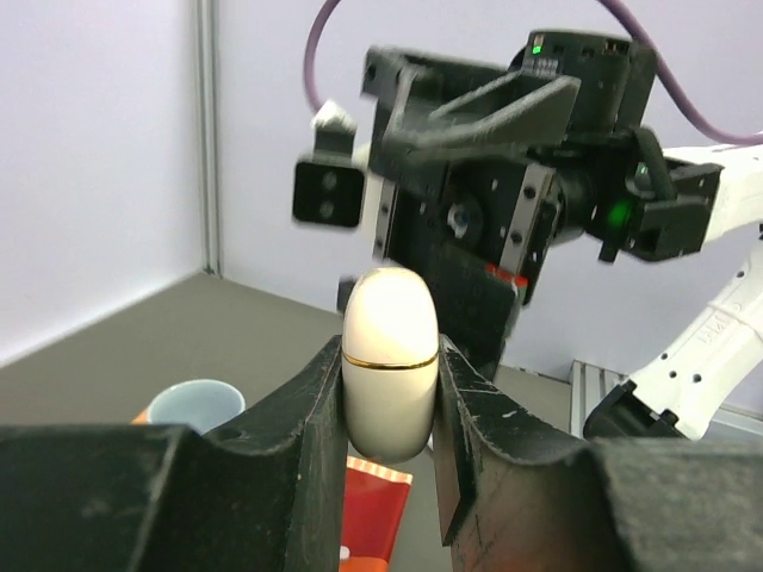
Quick one: is the closed white egg-shaped charging case under 1 centimeter wide? (yes/no)
no

Say which is more distant from the camera: the pale blue cup or the closed white egg-shaped charging case. Reply in plain English.
The pale blue cup, it's more distant.

The closed white egg-shaped charging case — real length (centimeters)? Reply in plain English.
Roughly 5.0 centimeters at its longest.

